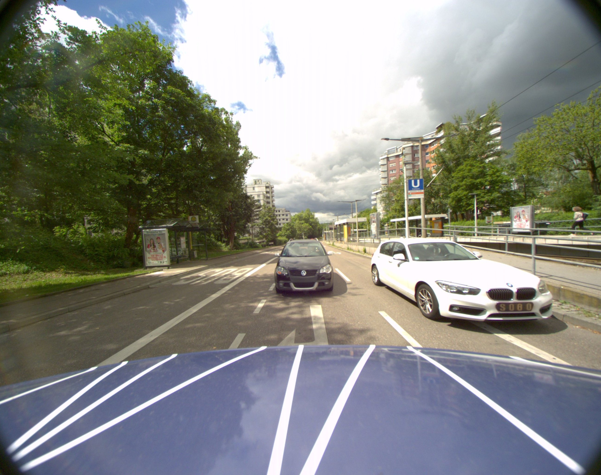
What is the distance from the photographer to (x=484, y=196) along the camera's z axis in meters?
37.2

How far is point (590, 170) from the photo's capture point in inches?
879

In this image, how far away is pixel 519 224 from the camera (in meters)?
15.7

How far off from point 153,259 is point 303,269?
998cm

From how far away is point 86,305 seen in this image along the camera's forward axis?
5.57 m

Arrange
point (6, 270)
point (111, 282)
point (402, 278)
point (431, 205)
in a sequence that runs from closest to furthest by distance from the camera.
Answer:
1. point (402, 278)
2. point (111, 282)
3. point (6, 270)
4. point (431, 205)

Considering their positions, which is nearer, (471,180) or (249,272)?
(249,272)

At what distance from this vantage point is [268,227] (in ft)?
172

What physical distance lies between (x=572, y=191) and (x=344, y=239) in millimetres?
32460

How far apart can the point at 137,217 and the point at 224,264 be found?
26.5ft

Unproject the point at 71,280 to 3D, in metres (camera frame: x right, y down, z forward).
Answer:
(-10.95, 1.92, 10.06)

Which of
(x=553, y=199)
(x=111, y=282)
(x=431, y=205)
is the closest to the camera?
(x=111, y=282)

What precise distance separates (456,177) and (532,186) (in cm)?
1768

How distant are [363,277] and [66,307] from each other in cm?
909

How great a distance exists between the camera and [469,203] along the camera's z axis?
39365 millimetres

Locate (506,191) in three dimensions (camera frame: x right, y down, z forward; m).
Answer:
(38.01, -8.94, 39.23)

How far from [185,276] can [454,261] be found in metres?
10.3

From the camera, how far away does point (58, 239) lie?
45.5 feet

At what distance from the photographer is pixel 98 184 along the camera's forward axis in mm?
6276

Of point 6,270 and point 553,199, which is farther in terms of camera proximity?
point 553,199

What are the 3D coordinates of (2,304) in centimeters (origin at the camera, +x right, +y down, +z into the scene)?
(-832, 179, 587)

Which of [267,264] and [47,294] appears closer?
[47,294]

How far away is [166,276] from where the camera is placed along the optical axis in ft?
31.9
